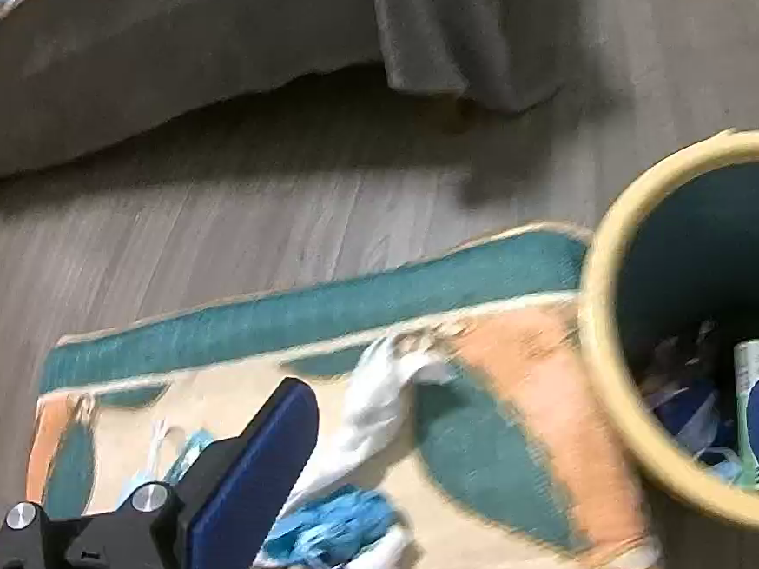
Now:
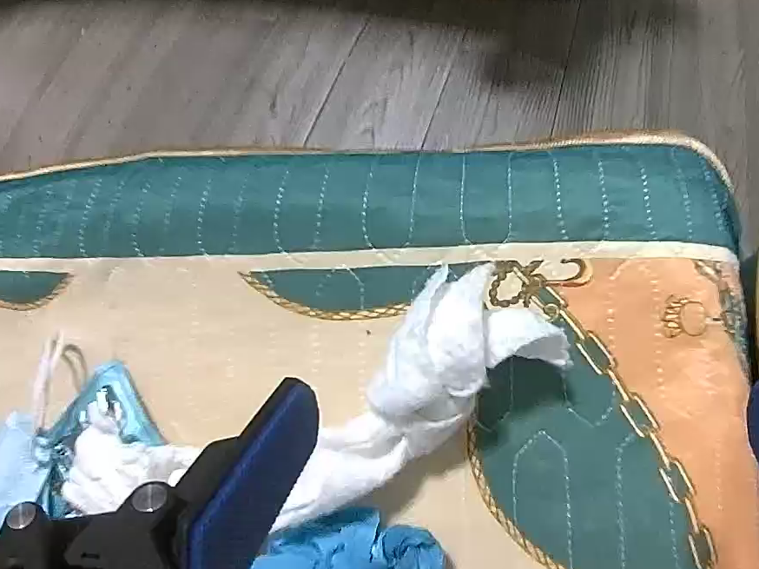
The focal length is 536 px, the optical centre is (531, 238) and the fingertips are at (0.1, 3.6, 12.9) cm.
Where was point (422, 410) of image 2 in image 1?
[369, 418]
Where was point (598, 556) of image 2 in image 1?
[494, 505]
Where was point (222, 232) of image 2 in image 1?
[259, 342]
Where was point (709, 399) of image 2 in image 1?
[558, 394]
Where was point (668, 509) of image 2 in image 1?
[535, 469]
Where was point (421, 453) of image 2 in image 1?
[380, 448]
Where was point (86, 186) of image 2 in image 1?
[170, 329]
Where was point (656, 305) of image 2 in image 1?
[516, 339]
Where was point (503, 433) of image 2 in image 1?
[427, 432]
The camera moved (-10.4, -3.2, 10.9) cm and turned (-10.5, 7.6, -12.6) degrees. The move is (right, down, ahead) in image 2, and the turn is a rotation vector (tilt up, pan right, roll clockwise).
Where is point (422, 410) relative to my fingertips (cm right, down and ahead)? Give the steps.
In image 1: (369, 418)
Lens distortion: too large to triangulate
Estimated depth: about 16.0 cm
Right of the camera: about -3.4 cm
Down from the camera: about 5.4 cm
From the fingertips = (right, down, depth) - fingertips = (-3.4, 5.4, 16.0) - (0.1, 3.6, 12.9) = (-3.5, 1.8, 3.1) cm
Between the fingers? no
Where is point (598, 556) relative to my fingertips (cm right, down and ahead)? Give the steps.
In image 1: (494, 505)
Lens distortion: too large to triangulate
Estimated depth: about 16.4 cm
Right of the camera: about 2.4 cm
Down from the camera: about 11.2 cm
From the fingertips = (right, down, depth) - fingertips = (2.4, 11.2, 16.4) - (0.1, 3.6, 12.9) = (2.3, 7.6, 3.5) cm
Between the fingers? no
